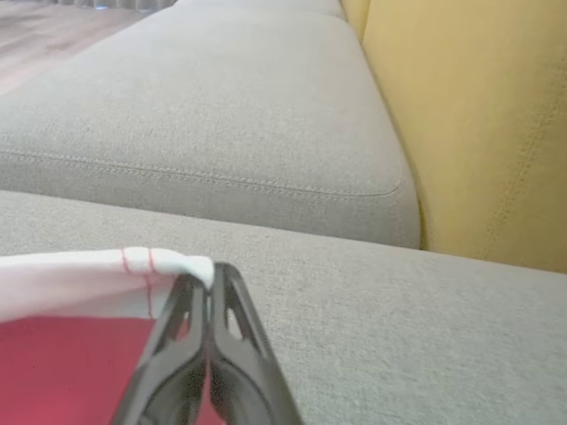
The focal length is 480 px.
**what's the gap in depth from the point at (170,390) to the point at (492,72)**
0.40 m, approximately.

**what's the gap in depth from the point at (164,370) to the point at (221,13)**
1.09 m, approximately.

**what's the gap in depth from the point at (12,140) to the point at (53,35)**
1.98 m, approximately.

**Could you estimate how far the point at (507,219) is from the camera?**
Around 0.46 m.

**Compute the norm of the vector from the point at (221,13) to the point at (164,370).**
roughly 1.20 m

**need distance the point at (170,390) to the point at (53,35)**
~2.87 m

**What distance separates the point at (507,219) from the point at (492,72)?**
~0.13 m

